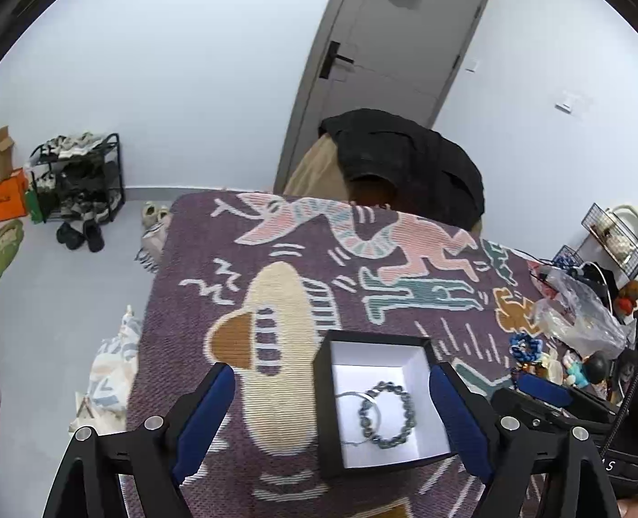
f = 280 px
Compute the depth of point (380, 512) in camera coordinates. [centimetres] 15.1 cm or so.
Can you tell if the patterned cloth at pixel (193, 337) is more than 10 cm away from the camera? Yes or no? yes
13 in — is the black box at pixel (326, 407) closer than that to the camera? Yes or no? yes
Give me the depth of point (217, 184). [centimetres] That's 162.1 cm.
